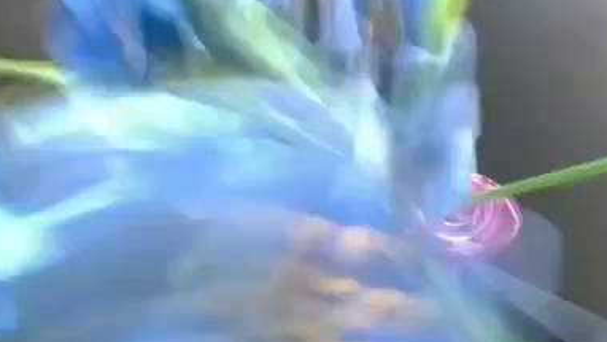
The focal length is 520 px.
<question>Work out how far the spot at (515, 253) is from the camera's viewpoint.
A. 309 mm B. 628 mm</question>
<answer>A. 309 mm</answer>
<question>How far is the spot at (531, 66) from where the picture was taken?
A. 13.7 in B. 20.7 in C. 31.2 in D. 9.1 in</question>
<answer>A. 13.7 in</answer>
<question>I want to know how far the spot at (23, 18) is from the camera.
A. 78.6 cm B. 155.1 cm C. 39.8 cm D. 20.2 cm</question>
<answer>C. 39.8 cm</answer>
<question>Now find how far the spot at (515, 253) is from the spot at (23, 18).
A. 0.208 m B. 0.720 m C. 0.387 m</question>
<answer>C. 0.387 m</answer>
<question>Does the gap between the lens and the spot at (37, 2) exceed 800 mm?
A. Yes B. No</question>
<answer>B. No</answer>
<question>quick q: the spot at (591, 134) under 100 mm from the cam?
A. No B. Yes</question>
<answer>A. No</answer>
